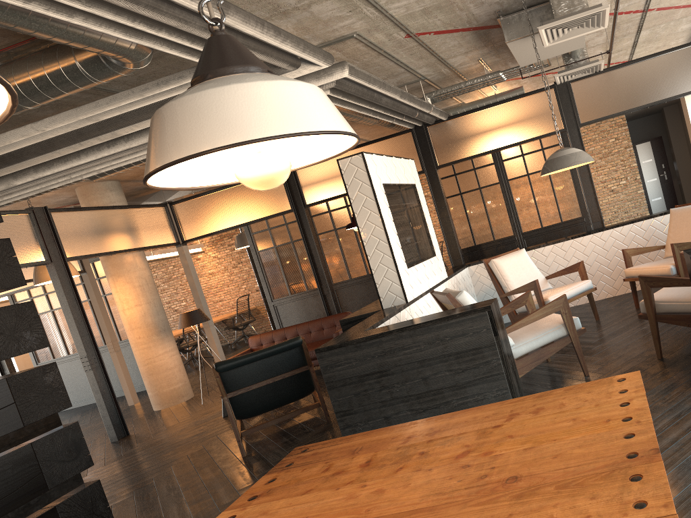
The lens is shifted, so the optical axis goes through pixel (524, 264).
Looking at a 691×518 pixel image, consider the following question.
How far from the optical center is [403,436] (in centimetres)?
168

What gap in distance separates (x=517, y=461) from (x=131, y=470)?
5.31m

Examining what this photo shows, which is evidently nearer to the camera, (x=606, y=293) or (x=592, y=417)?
(x=592, y=417)

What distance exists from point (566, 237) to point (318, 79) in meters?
3.41

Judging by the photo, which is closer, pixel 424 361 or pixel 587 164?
pixel 424 361

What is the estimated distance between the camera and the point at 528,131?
7350 mm

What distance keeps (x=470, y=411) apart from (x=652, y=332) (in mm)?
2609

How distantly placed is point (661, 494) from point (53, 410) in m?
3.79

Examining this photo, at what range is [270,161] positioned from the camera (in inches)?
38.3

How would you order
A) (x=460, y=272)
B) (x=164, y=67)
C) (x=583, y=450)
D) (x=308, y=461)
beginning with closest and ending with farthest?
(x=583, y=450), (x=308, y=461), (x=164, y=67), (x=460, y=272)

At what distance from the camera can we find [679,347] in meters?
4.26

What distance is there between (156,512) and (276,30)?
3300mm

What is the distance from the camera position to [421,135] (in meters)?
7.52

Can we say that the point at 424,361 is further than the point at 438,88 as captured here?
No

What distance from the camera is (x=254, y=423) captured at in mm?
5495

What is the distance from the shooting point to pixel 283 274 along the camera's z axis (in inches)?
360

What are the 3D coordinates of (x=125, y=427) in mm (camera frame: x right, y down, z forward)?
(-4627, 1903, 6540)

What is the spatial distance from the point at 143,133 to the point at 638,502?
17.0 ft

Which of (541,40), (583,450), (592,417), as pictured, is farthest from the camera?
(541,40)

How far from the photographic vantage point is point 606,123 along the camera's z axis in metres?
11.8

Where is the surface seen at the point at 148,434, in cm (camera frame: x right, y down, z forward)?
(-418, 190, 627)

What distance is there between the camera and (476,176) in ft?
28.1

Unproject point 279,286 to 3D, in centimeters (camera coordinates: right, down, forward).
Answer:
(-400, 37, 920)
